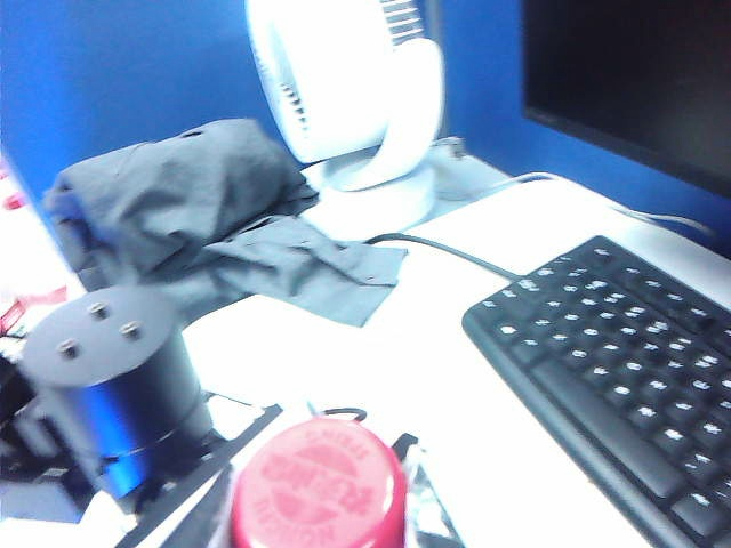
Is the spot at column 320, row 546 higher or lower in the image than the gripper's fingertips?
Lower

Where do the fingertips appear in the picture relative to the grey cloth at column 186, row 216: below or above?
Below

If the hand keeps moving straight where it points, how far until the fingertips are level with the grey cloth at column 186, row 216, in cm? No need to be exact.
38 centimeters

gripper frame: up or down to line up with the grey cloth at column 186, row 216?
Down

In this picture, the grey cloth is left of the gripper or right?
Left

